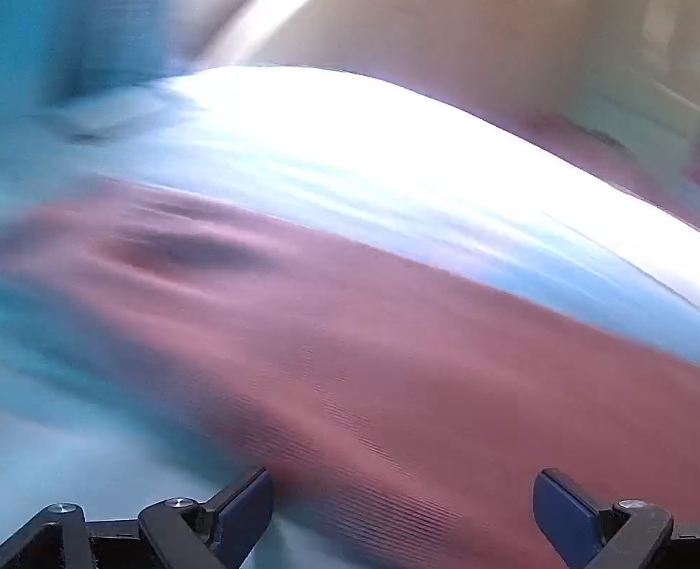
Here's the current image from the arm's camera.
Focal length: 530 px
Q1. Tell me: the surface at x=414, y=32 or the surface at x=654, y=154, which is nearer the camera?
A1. The surface at x=414, y=32.

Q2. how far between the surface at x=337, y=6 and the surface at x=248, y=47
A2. Approx. 0.190 m.

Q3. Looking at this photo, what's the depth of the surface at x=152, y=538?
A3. Approx. 0.080 m.

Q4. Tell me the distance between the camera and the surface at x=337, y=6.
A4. Approx. 0.811 m.

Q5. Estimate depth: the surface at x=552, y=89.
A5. Approx. 1.823 m.

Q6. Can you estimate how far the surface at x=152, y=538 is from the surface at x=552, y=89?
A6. Approx. 2.070 m.

